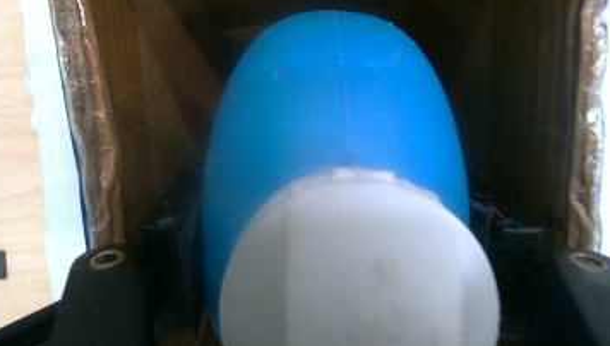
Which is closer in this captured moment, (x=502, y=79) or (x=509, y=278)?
(x=509, y=278)

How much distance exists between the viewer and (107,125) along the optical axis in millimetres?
74

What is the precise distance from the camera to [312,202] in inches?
2.29

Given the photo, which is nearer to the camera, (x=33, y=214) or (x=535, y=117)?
(x=535, y=117)

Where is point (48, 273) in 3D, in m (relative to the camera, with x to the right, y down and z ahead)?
(-0.187, 0.073, 0.261)

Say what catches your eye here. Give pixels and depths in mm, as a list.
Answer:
- white cap (358,273): 54 mm
- blue bottle (336,119): 66 mm

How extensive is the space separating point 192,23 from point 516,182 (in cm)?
11.3

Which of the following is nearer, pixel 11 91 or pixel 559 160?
pixel 559 160

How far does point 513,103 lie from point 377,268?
0.063 meters

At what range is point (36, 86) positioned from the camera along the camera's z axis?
22.9 centimetres

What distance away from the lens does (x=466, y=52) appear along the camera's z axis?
3.78 inches

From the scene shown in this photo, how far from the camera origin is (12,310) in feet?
0.874

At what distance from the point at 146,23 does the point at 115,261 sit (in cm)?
5.3

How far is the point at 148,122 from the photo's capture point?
0.263 ft

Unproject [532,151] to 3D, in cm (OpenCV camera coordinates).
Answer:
(5.1, -0.5, 8.6)

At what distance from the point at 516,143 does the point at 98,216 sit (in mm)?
86

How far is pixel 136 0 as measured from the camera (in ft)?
0.292

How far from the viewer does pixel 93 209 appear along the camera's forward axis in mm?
65
